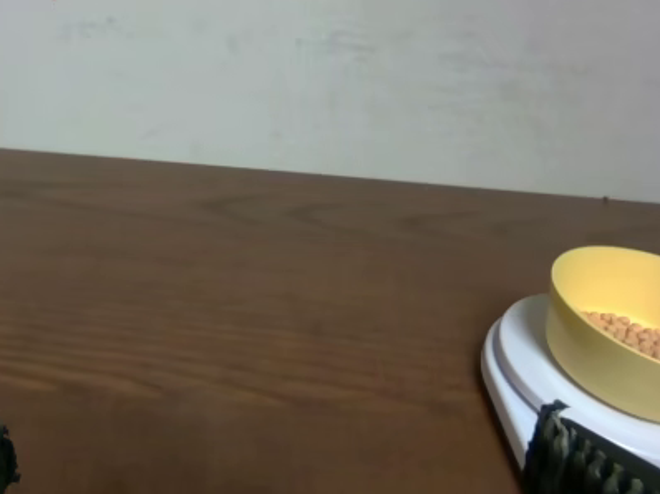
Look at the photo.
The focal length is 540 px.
Prompt: To get my fingers lined up with the yellow bowl located at <642, 372>, which way and how far do I move sideways?
Response: 18.0 cm to the right

Prompt: Distance of the yellow bowl located at <642, 372> from the lens?
Response: 25.9 cm

